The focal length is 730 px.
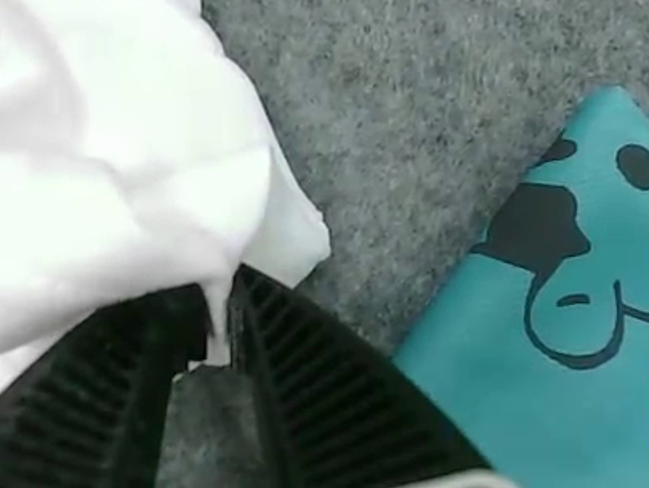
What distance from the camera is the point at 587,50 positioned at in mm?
188

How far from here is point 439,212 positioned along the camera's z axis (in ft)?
0.566

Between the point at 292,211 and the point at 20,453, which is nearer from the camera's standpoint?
the point at 20,453

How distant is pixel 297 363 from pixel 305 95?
2.90 inches

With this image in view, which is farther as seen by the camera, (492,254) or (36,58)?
(492,254)

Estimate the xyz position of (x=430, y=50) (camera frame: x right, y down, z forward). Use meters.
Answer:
(0.025, -0.046, 0.171)

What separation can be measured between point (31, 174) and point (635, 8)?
0.525ft

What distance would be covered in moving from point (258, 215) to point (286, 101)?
0.133ft

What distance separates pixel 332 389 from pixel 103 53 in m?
0.069

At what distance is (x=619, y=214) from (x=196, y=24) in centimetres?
10.1

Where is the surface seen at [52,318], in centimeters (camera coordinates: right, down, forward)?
(-4.3, 1.2, 11.3)

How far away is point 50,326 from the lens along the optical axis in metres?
0.114

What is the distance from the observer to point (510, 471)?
15.7cm

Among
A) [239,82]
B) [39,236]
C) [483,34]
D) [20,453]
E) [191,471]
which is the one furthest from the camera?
[483,34]

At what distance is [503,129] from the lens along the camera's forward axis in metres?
0.179

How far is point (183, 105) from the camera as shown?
0.414 ft

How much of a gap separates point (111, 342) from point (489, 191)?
0.103 m

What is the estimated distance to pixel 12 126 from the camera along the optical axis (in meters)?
0.114

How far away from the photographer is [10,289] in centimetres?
10.9

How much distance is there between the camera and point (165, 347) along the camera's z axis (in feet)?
0.369

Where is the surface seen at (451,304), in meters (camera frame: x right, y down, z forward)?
(0.027, 0.013, 0.162)

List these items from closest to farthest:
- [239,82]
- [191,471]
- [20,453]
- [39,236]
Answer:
[20,453]
[39,236]
[239,82]
[191,471]

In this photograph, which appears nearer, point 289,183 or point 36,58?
point 36,58
